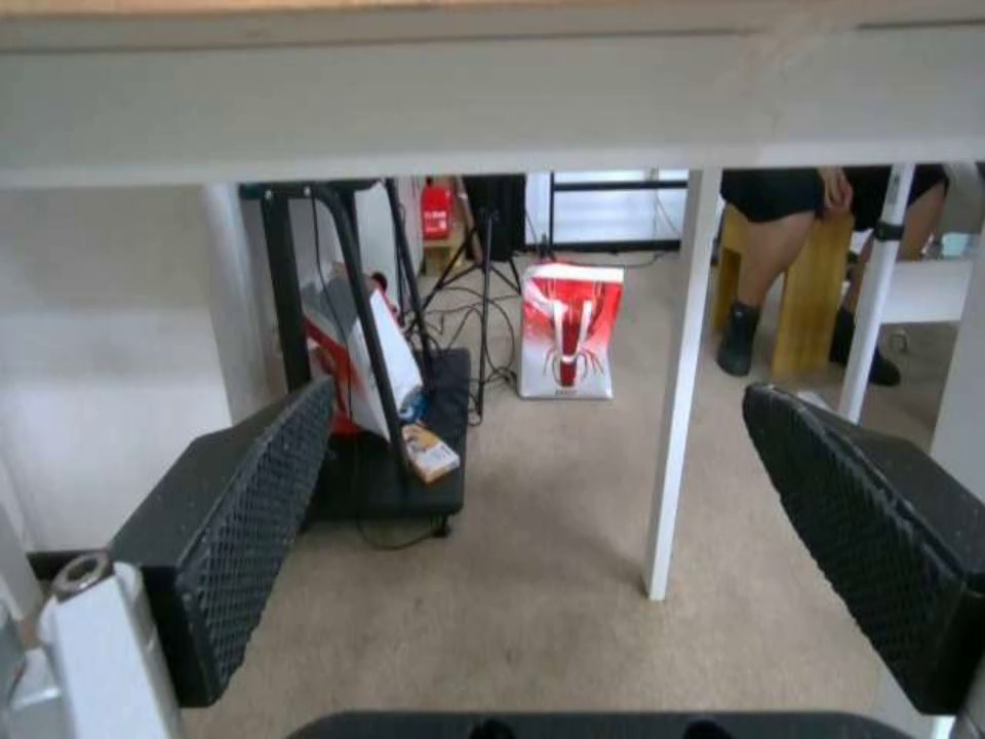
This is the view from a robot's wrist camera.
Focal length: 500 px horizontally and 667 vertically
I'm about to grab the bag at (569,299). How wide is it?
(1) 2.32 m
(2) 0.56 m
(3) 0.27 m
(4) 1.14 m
3
